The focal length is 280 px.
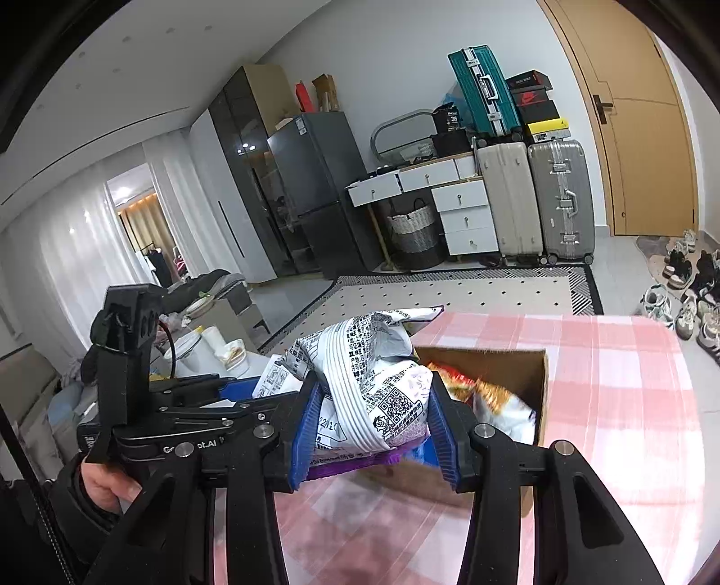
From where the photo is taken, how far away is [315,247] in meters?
2.771

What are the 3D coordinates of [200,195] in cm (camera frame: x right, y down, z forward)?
(-247.9, -165.7, 317.7)

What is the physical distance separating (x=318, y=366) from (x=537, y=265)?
6.786 feet

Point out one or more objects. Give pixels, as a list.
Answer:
- box (539, 386)

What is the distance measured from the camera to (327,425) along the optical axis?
111 mm

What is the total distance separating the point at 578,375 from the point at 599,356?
2.49 inches

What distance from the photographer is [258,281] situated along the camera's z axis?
378.9 cm

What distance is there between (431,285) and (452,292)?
227mm

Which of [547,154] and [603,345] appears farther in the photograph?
[547,154]

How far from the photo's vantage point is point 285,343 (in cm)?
208.3

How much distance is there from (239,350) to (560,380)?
1.063m

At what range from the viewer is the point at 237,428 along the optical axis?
166mm

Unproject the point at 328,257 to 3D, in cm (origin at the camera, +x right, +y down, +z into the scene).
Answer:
(-44.9, -54.3, 275.5)

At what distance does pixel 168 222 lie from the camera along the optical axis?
9.909 ft

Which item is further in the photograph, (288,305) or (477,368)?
(288,305)

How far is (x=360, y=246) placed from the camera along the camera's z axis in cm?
248.2

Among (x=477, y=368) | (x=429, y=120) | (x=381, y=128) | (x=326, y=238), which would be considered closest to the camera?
(x=477, y=368)

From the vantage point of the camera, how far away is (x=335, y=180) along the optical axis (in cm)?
223.1
